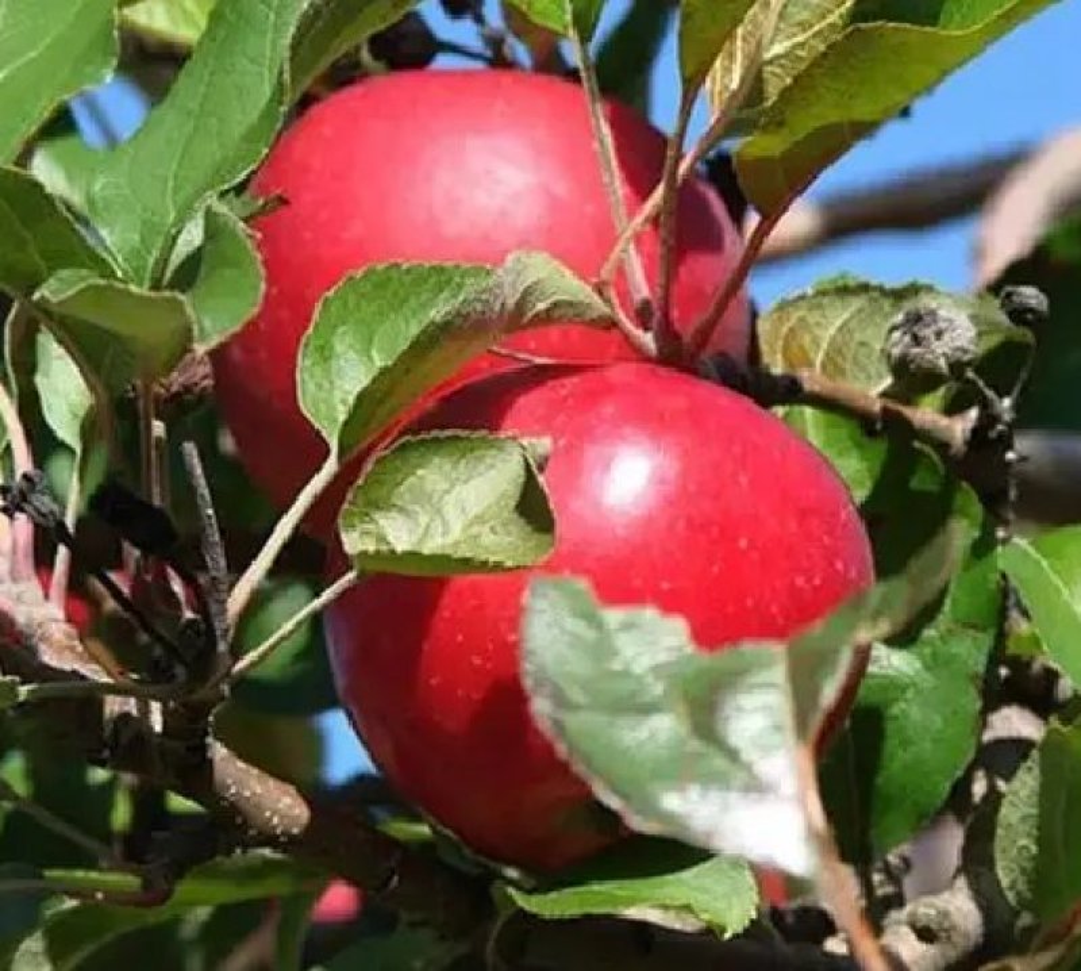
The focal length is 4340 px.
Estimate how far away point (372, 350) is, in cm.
60.3
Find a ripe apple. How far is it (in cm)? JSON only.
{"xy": [622, 533], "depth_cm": 59.4}
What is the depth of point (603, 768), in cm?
49.0
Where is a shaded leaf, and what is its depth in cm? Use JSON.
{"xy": [700, 709], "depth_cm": 49.3}
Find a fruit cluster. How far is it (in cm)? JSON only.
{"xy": [597, 406], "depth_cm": 60.8}
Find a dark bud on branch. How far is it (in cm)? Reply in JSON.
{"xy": [931, 344], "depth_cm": 68.4}
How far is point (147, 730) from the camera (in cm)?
59.4
